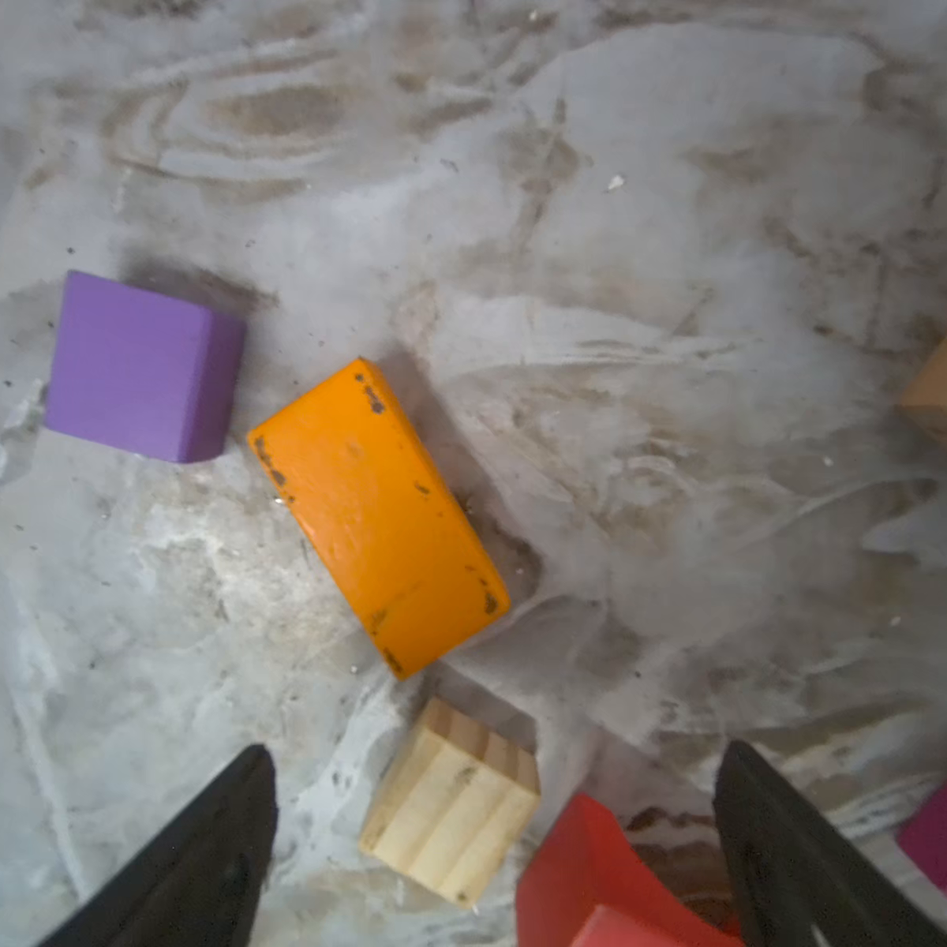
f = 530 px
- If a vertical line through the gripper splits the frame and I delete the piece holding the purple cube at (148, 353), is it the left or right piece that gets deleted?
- Left
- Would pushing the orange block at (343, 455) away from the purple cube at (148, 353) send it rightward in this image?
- Yes
